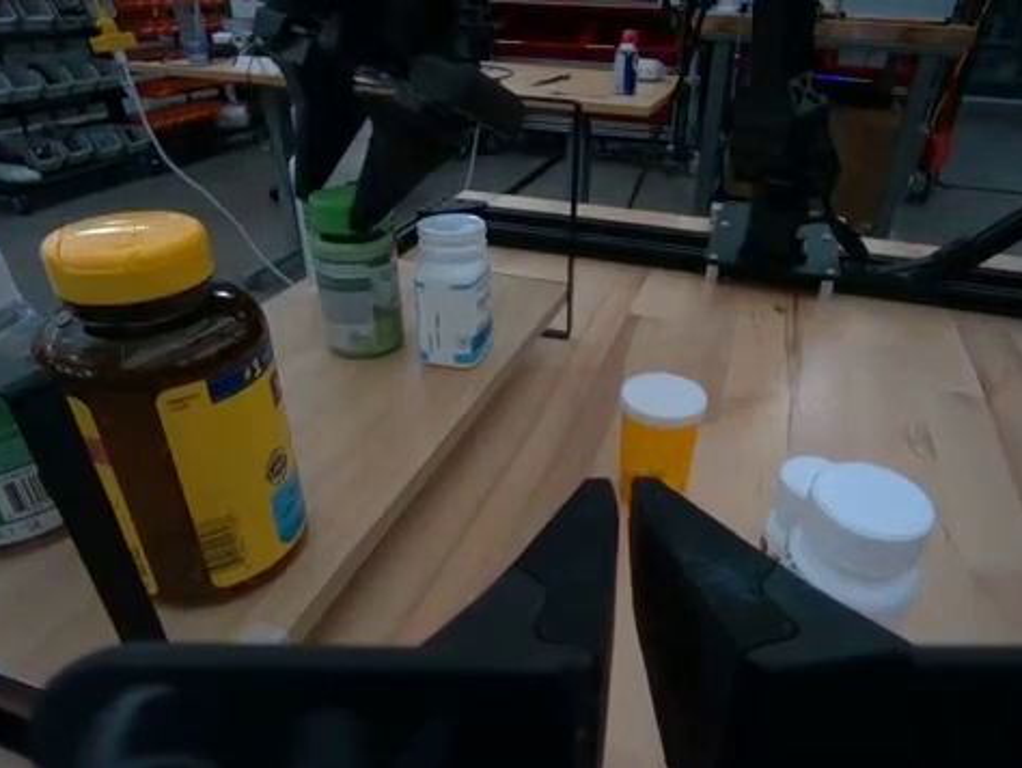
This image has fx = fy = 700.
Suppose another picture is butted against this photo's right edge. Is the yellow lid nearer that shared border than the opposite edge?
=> no
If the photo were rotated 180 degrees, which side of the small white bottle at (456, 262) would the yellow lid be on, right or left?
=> right
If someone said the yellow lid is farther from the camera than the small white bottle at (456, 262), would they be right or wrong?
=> wrong
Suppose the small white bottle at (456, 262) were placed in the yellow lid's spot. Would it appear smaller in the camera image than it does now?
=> no
